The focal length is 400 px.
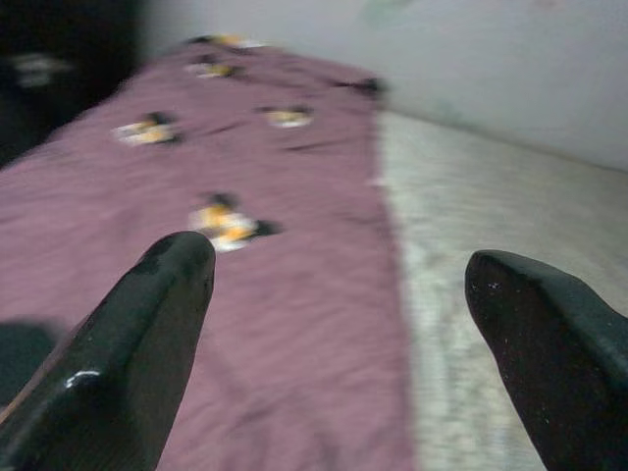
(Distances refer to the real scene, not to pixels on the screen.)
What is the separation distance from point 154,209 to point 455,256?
0.51 m

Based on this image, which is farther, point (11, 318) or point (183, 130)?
point (183, 130)

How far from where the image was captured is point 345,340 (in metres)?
0.47

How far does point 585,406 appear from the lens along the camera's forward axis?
0.201 ft

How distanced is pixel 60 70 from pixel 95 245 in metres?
0.68

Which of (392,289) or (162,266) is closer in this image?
(162,266)

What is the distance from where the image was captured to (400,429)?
1.308 ft

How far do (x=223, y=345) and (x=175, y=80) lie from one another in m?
0.76

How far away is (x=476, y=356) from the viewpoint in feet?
1.76

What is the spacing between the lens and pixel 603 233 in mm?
942

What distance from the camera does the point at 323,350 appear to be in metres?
0.46

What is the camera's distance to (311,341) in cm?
46.3

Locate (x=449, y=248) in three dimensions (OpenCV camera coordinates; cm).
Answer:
(24.3, 2.4, 73.3)

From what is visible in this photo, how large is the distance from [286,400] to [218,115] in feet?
2.30

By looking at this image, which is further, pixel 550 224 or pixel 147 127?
pixel 550 224

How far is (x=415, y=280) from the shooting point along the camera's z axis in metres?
0.64

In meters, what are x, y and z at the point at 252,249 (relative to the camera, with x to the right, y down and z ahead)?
(-0.093, 0.020, 0.573)

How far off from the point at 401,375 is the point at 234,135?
594mm

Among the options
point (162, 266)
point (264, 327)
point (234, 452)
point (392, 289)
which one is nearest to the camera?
point (162, 266)

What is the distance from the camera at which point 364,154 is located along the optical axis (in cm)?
89.1

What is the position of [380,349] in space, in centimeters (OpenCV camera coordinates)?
(7.4, 13.4, 47.0)

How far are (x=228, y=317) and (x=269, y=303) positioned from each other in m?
0.06

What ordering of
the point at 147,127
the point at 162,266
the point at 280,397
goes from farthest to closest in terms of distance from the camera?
the point at 147,127
the point at 280,397
the point at 162,266
